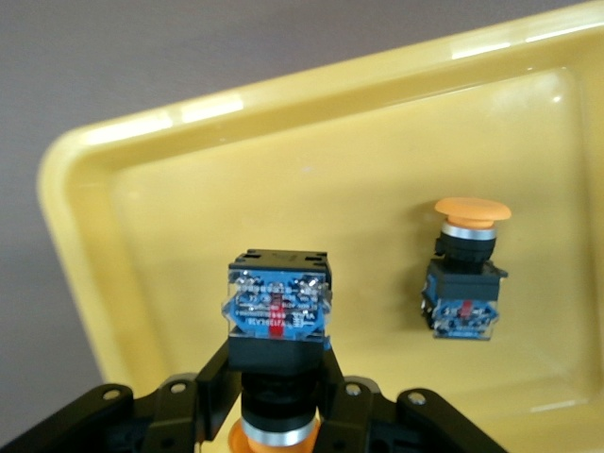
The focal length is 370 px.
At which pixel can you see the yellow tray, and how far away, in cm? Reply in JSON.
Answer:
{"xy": [310, 171], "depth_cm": 22.1}

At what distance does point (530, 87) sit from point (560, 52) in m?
0.022

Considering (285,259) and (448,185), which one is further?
(448,185)

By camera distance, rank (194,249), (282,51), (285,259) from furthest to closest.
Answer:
(194,249)
(282,51)
(285,259)

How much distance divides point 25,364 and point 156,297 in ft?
0.365

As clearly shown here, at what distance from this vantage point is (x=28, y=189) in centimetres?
23.1

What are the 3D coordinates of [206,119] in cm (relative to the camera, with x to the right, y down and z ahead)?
(-5.1, -5.6, 18.9)

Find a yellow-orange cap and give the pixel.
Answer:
(274, 451)

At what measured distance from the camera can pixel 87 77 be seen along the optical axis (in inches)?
8.55

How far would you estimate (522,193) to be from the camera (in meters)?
0.219

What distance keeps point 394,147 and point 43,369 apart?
0.282 m

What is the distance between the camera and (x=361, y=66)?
0.592 ft

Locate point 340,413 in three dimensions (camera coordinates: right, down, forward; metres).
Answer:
(0.010, 0.052, 0.102)

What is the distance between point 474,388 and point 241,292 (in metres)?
0.200

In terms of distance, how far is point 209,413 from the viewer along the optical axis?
0.345ft

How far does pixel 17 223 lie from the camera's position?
9.27 inches

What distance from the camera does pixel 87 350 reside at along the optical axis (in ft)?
0.822

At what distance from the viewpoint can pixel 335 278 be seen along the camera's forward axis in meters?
0.233

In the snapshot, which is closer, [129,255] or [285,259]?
[285,259]
